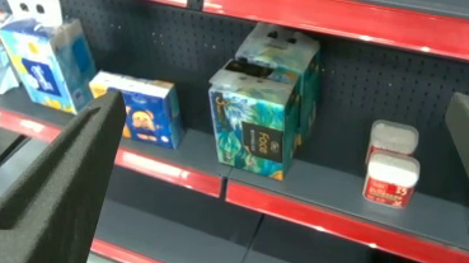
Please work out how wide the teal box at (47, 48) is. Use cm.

15.0cm

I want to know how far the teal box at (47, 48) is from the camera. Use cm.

76.5cm

